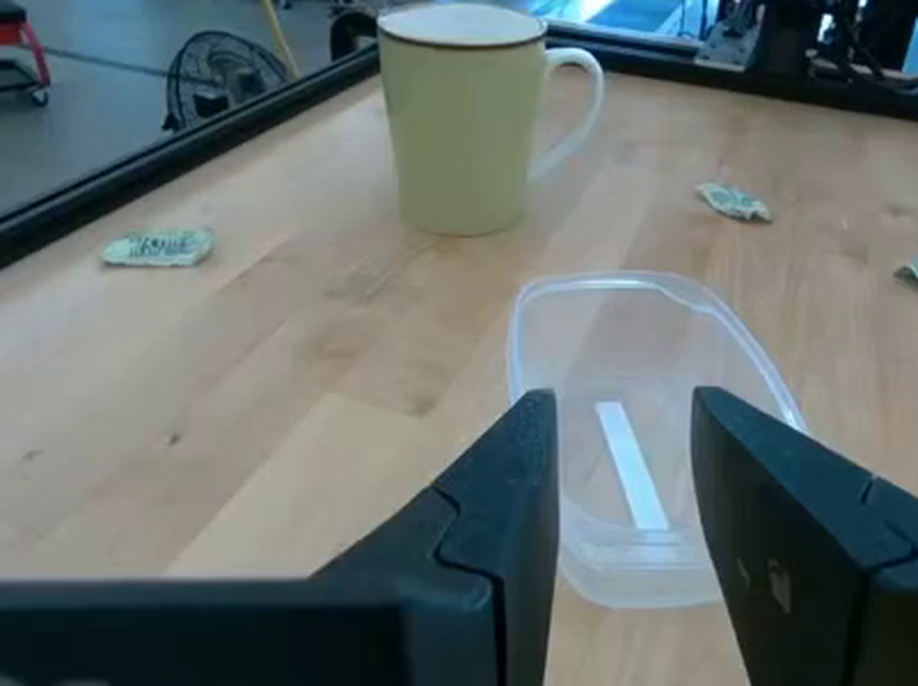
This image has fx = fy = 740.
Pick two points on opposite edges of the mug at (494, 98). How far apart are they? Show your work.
Real span ≈ 13.5 cm
Opposite edges: (485, 5), (508, 228)
Apparent span = √((508 - 485)² + (228 - 5)²) = 224 px
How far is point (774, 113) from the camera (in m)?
0.679
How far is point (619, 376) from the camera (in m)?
0.334
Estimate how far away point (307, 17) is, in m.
3.951
